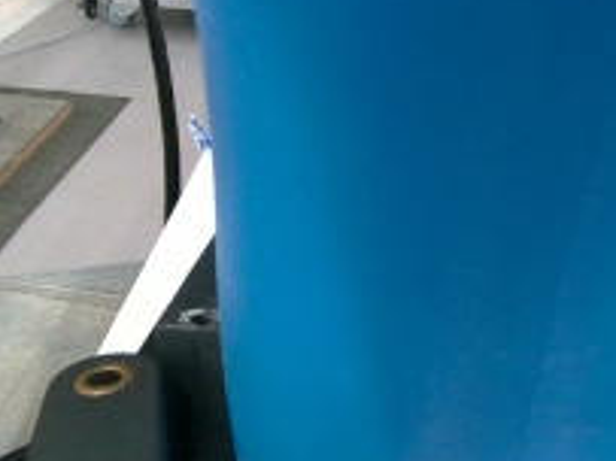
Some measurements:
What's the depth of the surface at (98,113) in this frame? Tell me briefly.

Somewhere near 1.70 metres.

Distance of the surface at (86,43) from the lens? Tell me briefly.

Maybe 2.03 metres.

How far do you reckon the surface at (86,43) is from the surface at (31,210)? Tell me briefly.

0.81 metres or so.

